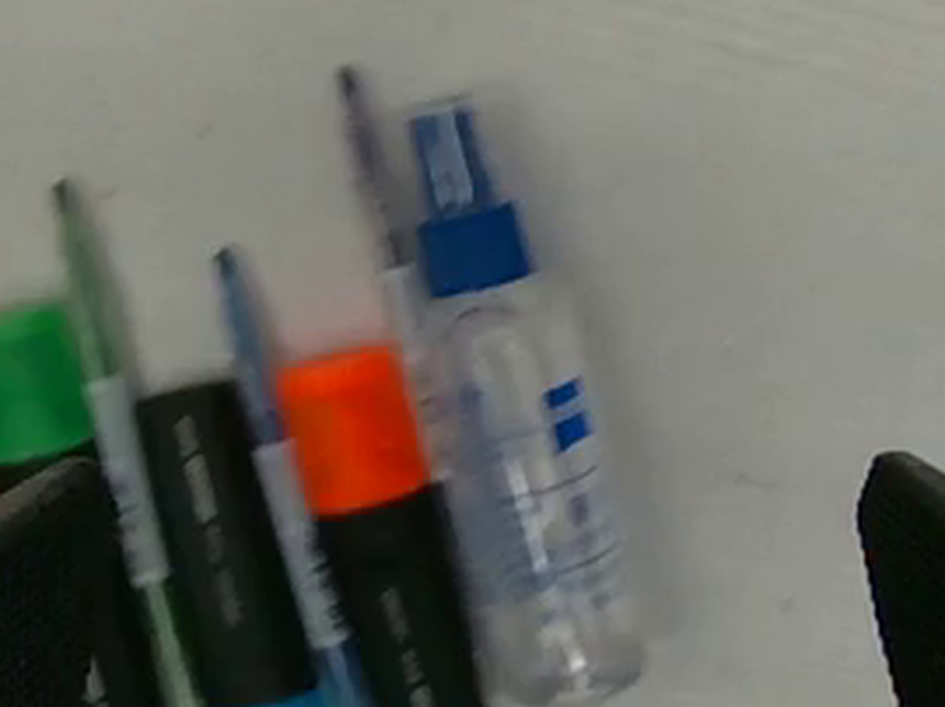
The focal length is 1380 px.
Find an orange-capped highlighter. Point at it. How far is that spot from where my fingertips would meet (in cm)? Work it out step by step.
Where the fingertips would meet: at (487, 457), depth: about 14.9 cm
Orange-capped highlighter: at (376, 498), depth: about 30.0 cm
Forward = object depth - fingertip depth = 30.0 - 14.9 = 15.1 cm
Right of the fingertips: about -2.6 cm
Down from the fingertips: about 2.7 cm
Total distance = sqrt(forward^2 + right^2 + down^2) = sqrt(15.1^2 + (-2.6)^2 + 2.7^2) = 15.6 cm
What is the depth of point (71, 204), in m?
0.309
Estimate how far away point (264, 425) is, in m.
0.309
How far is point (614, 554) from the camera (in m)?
0.297
